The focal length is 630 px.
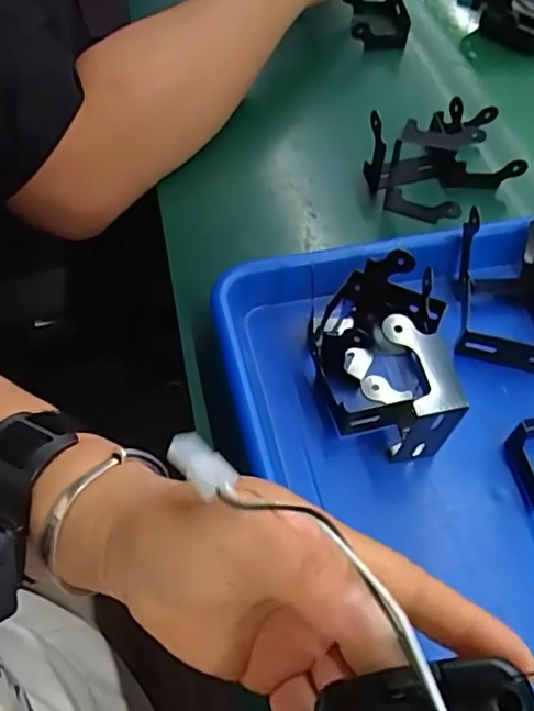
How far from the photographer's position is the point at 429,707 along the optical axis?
0.179 m

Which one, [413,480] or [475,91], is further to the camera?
[475,91]

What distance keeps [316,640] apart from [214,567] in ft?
0.179

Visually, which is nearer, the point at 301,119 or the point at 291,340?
the point at 291,340

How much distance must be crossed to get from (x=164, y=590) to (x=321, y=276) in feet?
0.751

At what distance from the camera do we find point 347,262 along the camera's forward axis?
39.1 cm

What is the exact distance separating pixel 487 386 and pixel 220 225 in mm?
210

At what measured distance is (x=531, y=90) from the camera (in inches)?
22.28

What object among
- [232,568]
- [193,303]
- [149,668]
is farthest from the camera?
[149,668]

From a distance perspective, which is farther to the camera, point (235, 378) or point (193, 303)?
point (193, 303)

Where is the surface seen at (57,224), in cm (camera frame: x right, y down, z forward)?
(-15.0, -9.4, 43.4)

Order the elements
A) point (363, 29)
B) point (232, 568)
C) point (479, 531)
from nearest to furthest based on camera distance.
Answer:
point (232, 568) < point (479, 531) < point (363, 29)

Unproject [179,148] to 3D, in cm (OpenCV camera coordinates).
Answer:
(-6.3, -14.7, 43.6)

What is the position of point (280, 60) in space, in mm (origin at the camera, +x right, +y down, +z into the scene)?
(13, -308, 642)

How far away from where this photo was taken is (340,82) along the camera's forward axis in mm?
567

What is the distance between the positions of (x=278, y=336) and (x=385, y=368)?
0.225 ft

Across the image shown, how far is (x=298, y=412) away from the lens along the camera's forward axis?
0.358 m

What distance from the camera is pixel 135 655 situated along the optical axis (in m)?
0.485

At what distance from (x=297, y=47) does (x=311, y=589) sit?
588 millimetres

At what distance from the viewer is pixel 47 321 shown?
723 millimetres

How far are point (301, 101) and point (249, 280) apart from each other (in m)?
0.269

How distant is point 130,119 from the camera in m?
0.390

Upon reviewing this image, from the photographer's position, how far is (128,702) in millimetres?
394
